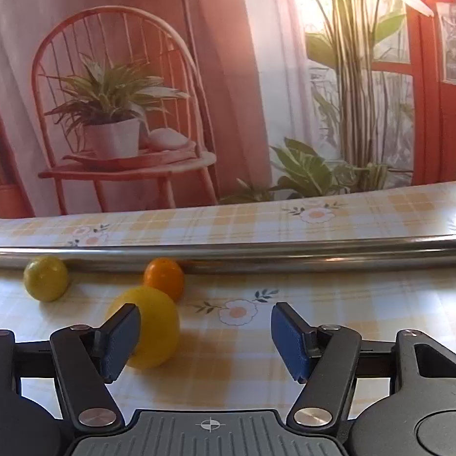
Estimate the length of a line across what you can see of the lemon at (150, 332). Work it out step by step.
True span ≈ 5.8 cm
Edge pixels: (131, 288), (163, 361)
Apparent span = √((163 − 131)² + (361 − 288)²) = 80 px
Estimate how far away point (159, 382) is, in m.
0.245
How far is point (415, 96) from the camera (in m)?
0.560
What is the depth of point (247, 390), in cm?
22.7
